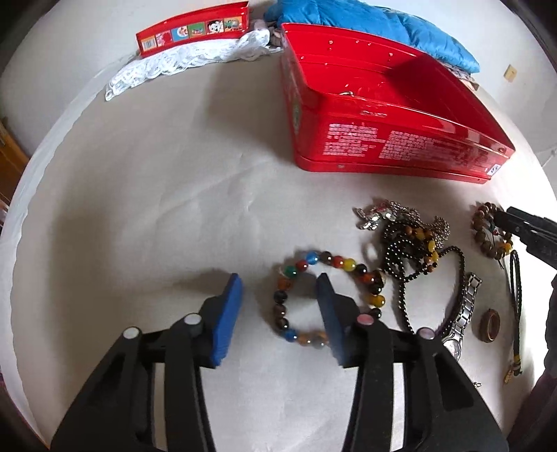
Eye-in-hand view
For this photo, is the point at (348, 365) or the point at (249, 61) closer to the camera? the point at (348, 365)
So how far away from us is the point at (250, 243) in this picture? Measure in m. 0.133 m
By what amount is the point at (299, 60) deeper than the point at (340, 275)? Measure in m. 0.120 m
Which of the point at (196, 227) or the point at (188, 334) is the shorter distance from the camera? the point at (188, 334)
